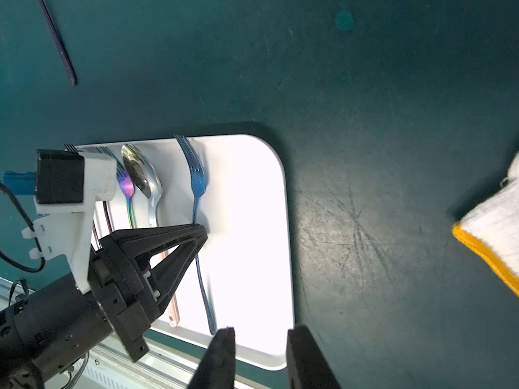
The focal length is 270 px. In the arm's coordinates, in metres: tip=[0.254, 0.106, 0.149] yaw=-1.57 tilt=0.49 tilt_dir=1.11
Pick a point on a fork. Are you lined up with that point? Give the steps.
Fork: at (193, 160)
Spot straight below the gripper: (337, 225)
Error right in the picture ≈ -0.135 m
Error up in the picture ≈ 0.042 m
Picture right, in the arm's axes = (cos(yaw), sin(yaw)) = (cos(-1.57), sin(-1.57)) = (0.001, -1.000)
Picture up, in the arm's axes = (-sin(yaw), cos(yaw)) = (1.000, 0.001)
Move = error right × picture right + error up × picture up = -0.135 × (0.001, -1.000) + 0.042 × (1.000, 0.001) = (0.042, 0.135) m
New position = tip + move = (0.254, 0.106) + (0.042, 0.135) = (0.296, 0.241) m
Distance to move = √(0.042² + 0.135²) = 0.141 m
Lined up (within 0.02 m)? 0.141 ≥ 0.02, so no
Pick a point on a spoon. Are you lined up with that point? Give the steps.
Spoon: at (139, 169)
Spot straight below the gripper: (337, 225)
Error right in the picture ≈ -0.195 m
Error up in the picture ≈ 0.031 m
Picture right, in the arm's axes = (cos(yaw), sin(yaw)) = (cos(-1.57), sin(-1.57)) = (0.001, -1.000)
Picture up, in the arm's axes = (-sin(yaw), cos(yaw)) = (1.000, 0.001)
Move = error right × picture right + error up × picture up = -0.195 × (0.001, -1.000) + 0.031 × (1.000, 0.001) = (0.031, 0.195) m
New position = tip + move = (0.254, 0.106) + (0.031, 0.195) = (0.285, 0.301) m
Distance to move = √(0.031² + 0.195²) = 0.197 m
Lined up (within 0.02 m)? 0.197 ≥ 0.02, so no
